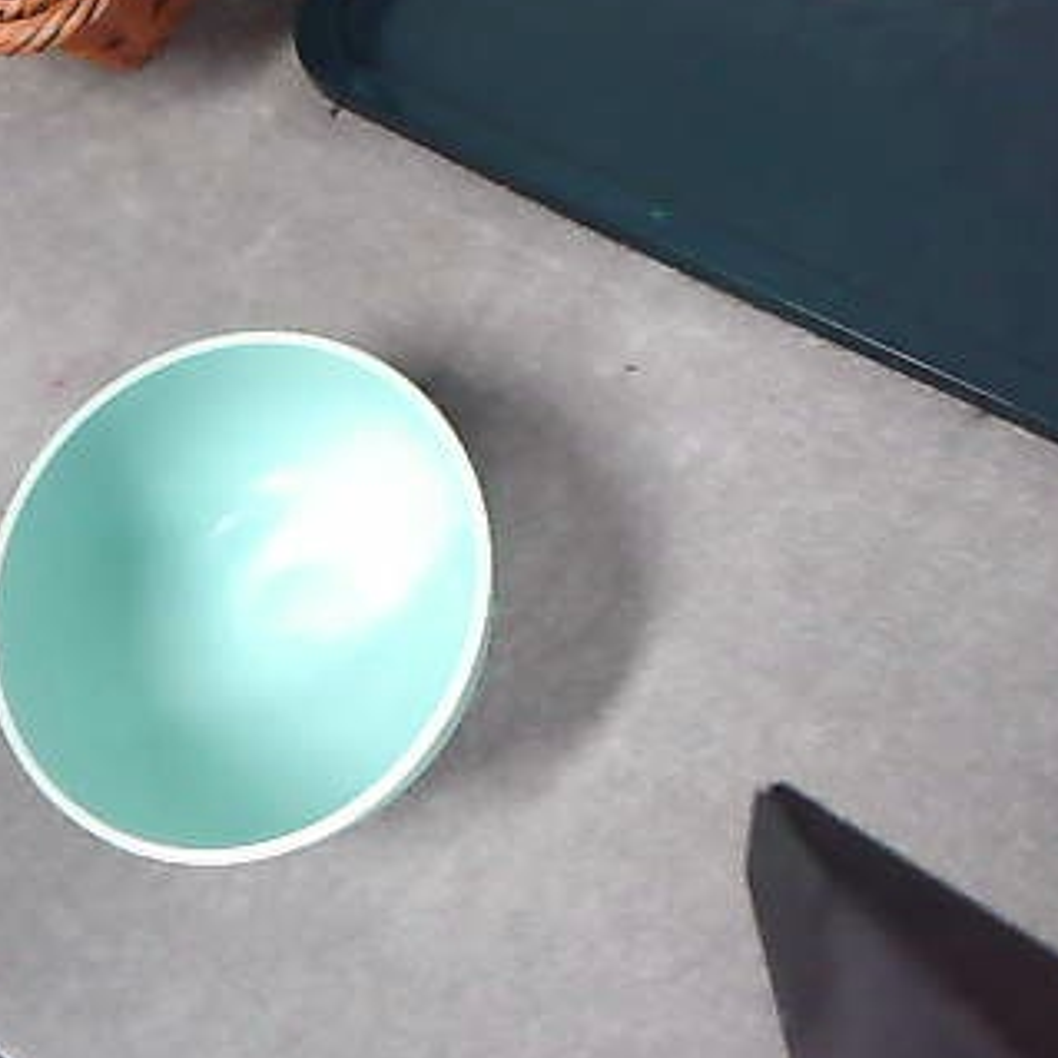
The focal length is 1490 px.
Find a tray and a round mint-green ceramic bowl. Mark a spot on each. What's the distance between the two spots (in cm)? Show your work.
Tray: at (946, 34), depth ≈ 36.8 cm
Round mint-green ceramic bowl: at (240, 582), depth ≈ 38.5 cm
Offset in the image plane ≈ 22.1 cm
Depth offset = 38.5 - 36.8 = 1.7 cm
Distance = sqrt(offset in the image plane^2 + depth offset^2) = sqrt(22.1^2 + 1.7^2) = 22.2 cm
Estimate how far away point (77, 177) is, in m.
0.446
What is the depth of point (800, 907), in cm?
11.0
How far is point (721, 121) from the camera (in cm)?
38.1
